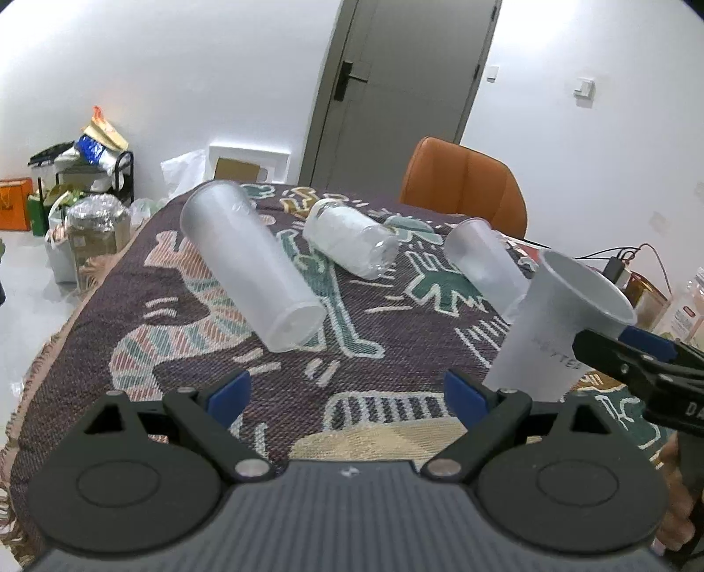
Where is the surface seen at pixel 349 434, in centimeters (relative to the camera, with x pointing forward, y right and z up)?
(21.6, 0.0, -9.8)

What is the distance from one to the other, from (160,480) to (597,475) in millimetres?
89

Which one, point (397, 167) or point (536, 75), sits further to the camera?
point (397, 167)

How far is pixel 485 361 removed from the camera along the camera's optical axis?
316mm

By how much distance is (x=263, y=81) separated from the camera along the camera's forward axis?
136.7 centimetres

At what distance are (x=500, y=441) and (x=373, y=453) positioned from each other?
157mm

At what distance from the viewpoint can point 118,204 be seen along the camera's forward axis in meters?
1.050

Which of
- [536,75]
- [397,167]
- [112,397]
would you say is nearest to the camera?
[112,397]

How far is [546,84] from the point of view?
1027mm

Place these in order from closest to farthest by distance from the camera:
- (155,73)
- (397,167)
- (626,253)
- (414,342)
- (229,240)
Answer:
1. (229,240)
2. (414,342)
3. (626,253)
4. (155,73)
5. (397,167)

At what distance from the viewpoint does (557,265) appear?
0.198 m

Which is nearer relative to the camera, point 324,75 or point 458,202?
point 458,202

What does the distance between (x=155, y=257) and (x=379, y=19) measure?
1.708m

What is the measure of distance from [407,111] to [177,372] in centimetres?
179.3

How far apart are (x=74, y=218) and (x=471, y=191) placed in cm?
142.5

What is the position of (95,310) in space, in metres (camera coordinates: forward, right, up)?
(0.235, -0.233, -0.015)

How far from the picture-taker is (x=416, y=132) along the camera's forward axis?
1665 millimetres

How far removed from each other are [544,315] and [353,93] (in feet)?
5.554

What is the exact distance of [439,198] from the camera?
0.895m

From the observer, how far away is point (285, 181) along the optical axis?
5.567ft

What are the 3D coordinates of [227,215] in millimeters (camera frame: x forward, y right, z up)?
(288, -114, 74)

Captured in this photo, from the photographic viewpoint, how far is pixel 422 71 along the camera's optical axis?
1455mm
